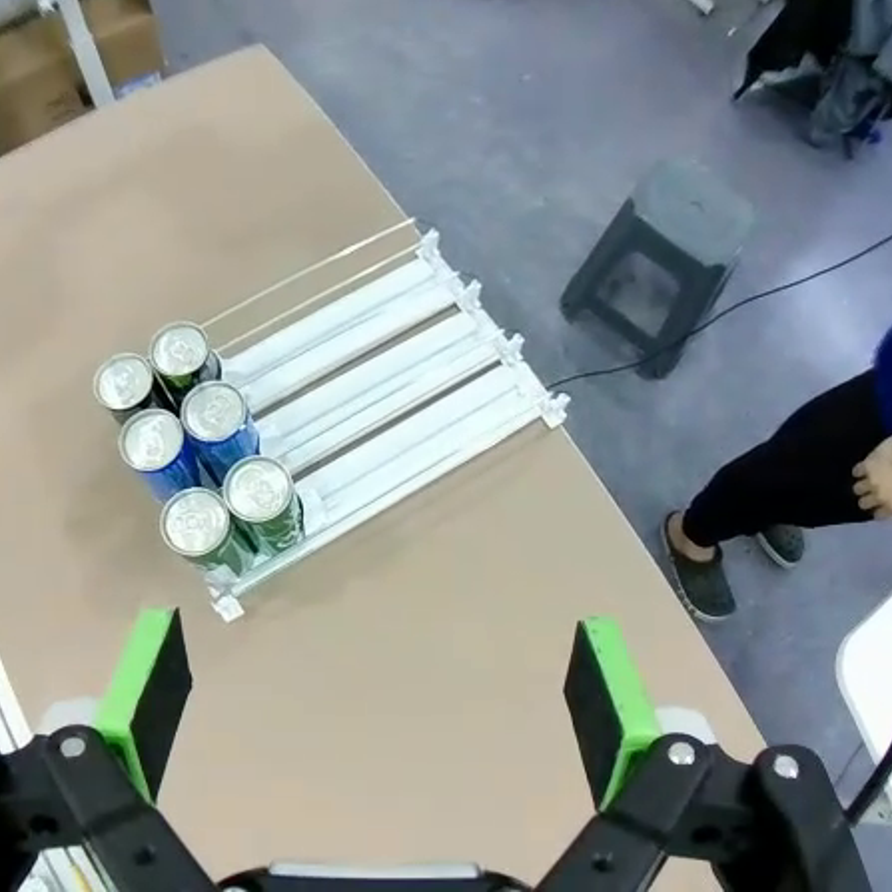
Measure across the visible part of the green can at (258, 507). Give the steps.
Physical size ≈ 5.2 cm
Opposite edges: (236, 518), (295, 489)
Size in pixels = √((295 - 236)² + (518 - 489)²) = 66 px
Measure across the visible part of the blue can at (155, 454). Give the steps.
Physical size ≈ 5.1 cm
Opposite edges: (130, 466), (185, 441)
Size in pixels = √((185 - 130)² + (466 - 441)²) = 60 px
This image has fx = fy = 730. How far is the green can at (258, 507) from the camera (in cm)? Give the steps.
Depth = focal length · physical size / size in pixels = 730 · 5.2 / 66 = 57.5 cm
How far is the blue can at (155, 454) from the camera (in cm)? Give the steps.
Depth = focal length · physical size / size in pixels = 730 · 5.1 / 60 = 62.0 cm
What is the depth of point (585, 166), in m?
1.917
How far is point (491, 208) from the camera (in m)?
1.906
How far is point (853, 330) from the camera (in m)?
1.600
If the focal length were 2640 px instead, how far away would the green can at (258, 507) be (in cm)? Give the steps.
Depth = focal length · physical size / size in pixels = 2640 · 5.2 / 66 = 208.0 cm
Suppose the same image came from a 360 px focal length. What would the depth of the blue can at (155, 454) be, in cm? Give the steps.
Depth = focal length · physical size / size in pixels = 360 · 5.1 / 60 = 30.6 cm
